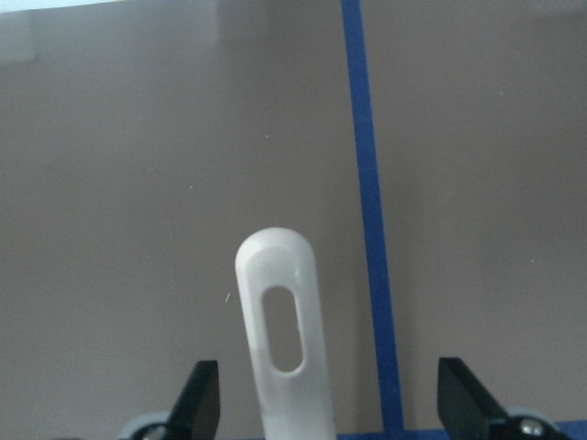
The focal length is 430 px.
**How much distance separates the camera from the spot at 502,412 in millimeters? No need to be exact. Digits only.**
113

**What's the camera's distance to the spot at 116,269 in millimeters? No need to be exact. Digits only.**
222

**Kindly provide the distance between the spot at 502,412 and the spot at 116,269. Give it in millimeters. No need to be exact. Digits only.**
186

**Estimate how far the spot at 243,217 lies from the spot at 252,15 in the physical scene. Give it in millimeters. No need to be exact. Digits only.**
110

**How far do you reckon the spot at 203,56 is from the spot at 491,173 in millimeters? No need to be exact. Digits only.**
163

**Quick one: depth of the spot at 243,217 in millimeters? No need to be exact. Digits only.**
221

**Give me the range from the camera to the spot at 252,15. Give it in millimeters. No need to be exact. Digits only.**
230

